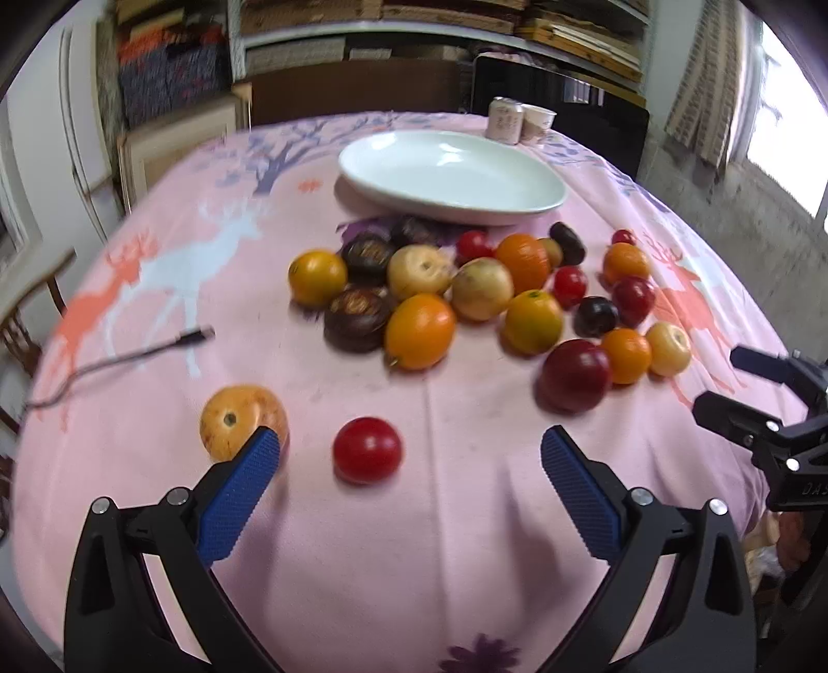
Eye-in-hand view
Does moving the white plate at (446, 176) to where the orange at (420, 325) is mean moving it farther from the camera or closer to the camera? Closer
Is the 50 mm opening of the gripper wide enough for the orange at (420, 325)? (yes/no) Yes
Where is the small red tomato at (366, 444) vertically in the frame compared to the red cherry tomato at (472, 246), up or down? Down
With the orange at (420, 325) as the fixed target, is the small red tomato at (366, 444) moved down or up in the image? Up
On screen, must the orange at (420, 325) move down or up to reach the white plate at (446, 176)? Up
